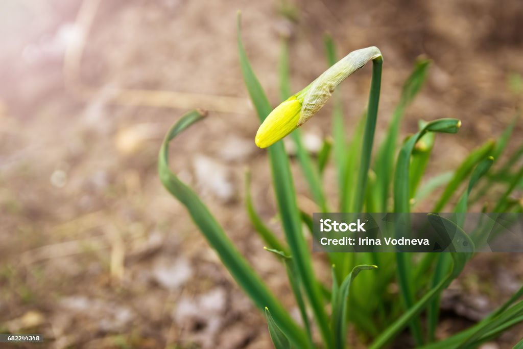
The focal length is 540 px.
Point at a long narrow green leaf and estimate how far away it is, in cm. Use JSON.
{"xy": [444, 257], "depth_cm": 26.4}
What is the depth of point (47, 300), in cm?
38.7
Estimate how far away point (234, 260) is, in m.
0.278
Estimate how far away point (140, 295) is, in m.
0.391
